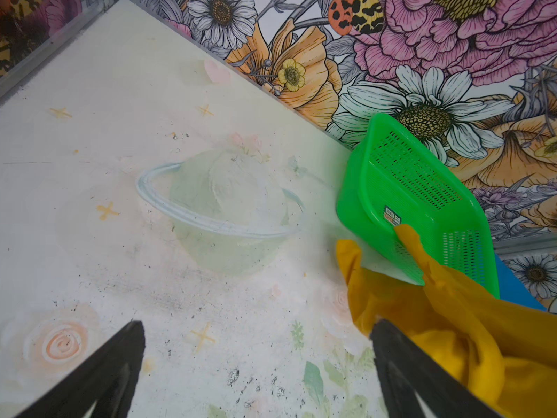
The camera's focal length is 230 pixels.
Query: How far is the point at (292,297) from me, looking through this camera (centimeters)?
Result: 36.6 centimeters.
Query: Quick one: depth of the point at (537,188) (centimeters)?
Result: 60.4 centimeters.
Query: Quick one: depth of the point at (423,147) (centimeters)?
Result: 54.2 centimeters.
Query: depth from camera for the point at (149,227)
Use centimeters.
Result: 29.0 centimeters.
Query: Which has the lower depth value, the point at (487,355) or the point at (175,226)?
Result: The point at (487,355).
